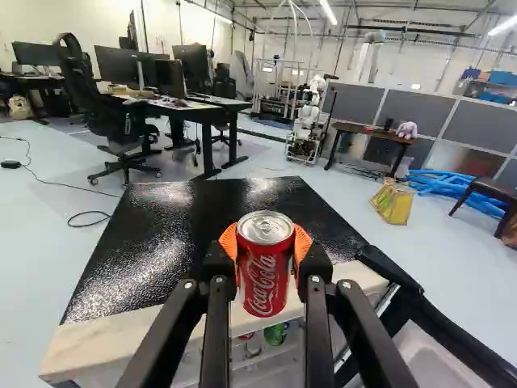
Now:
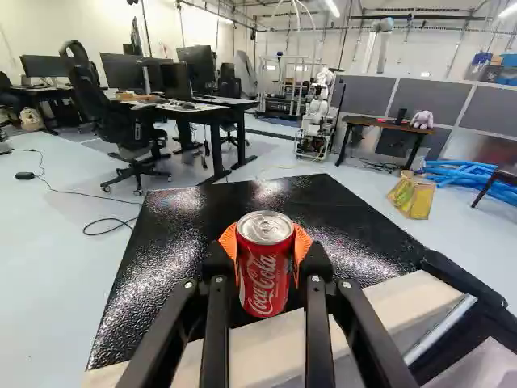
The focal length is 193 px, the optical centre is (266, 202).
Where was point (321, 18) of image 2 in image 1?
[320, 25]
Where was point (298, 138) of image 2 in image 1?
[289, 141]
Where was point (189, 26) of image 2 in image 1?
[187, 23]
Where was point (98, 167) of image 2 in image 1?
[87, 160]
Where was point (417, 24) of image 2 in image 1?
[410, 37]
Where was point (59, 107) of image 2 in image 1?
[49, 97]
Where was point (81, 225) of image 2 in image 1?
[65, 217]
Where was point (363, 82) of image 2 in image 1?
[354, 91]
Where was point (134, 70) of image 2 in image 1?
[128, 65]
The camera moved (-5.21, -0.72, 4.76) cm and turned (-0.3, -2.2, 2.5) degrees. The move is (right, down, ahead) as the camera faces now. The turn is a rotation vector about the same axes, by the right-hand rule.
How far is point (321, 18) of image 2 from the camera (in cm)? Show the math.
Match in image 1: (320, 25)
Lens distortion: small
With the camera's turn undone = (320, 25) rotated by (0.3, 2.2, -2.5) degrees = (320, 19)
Parallax in x = 320 - 321 = -1 px, too small to triangulate
Depth by eye: about 575.4 cm
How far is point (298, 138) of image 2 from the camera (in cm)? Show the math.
Match in image 1: (289, 141)
Lens distortion: small
With the camera's turn undone = (289, 141) rotated by (0.3, 2.2, -2.5) degrees = (294, 138)
Parallax in x = 294 - 298 = -4 px, too small to triangulate
Depth by eye: about 312.5 cm
